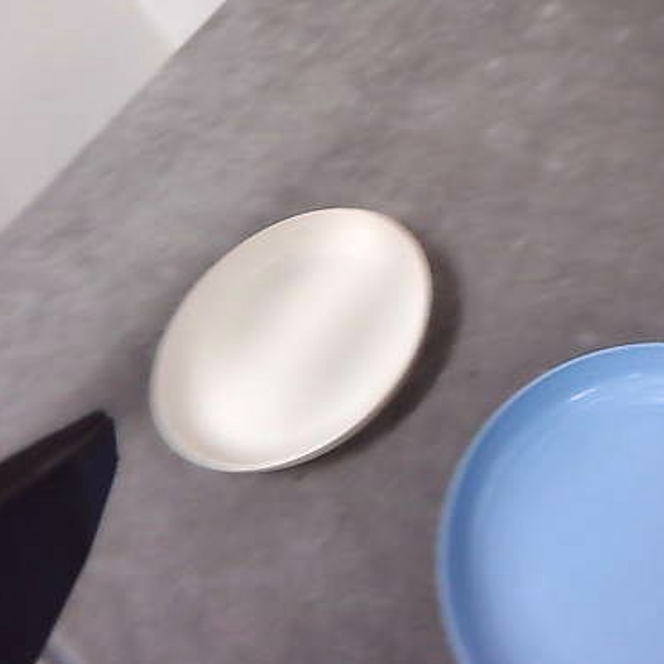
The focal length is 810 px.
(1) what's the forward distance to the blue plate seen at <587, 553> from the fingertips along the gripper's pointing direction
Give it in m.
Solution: 0.20 m.
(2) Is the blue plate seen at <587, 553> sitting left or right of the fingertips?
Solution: Right.
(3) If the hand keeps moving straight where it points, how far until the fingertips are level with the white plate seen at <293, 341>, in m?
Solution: 0.38 m.
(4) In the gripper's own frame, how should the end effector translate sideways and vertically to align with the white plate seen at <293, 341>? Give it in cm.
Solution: 8 cm left / 19 cm down.
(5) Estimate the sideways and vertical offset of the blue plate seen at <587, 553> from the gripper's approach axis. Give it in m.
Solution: 0.08 m right / 0.20 m down.
